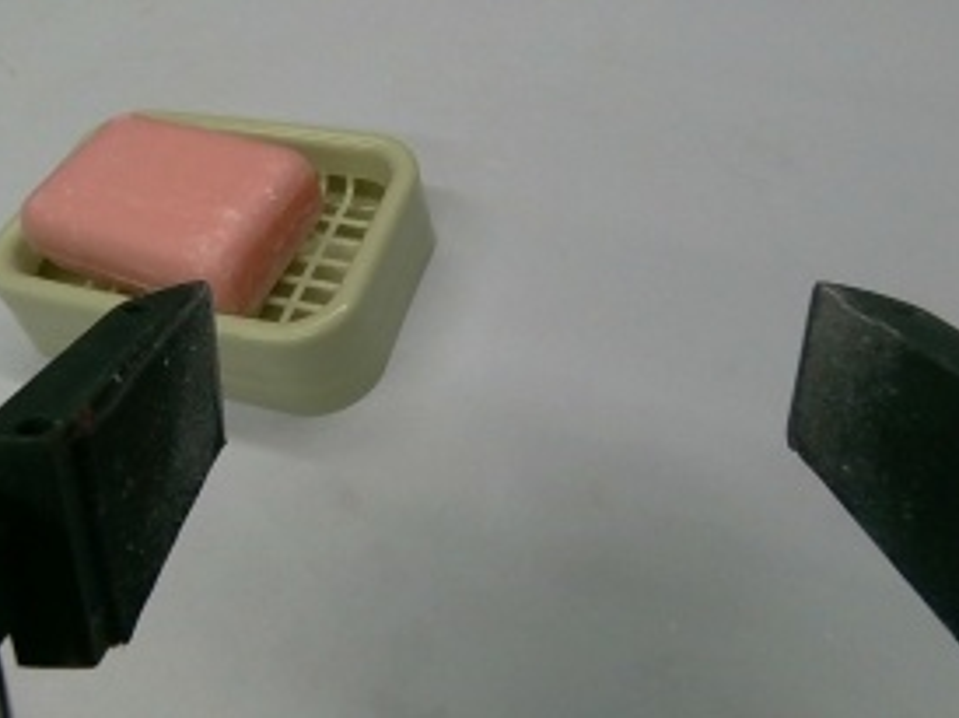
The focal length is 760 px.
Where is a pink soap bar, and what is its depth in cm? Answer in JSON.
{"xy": [180, 201], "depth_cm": 21.1}
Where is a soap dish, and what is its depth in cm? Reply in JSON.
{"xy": [302, 355], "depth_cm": 19.7}
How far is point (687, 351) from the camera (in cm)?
21.6
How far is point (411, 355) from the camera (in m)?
0.226
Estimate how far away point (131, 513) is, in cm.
7.3
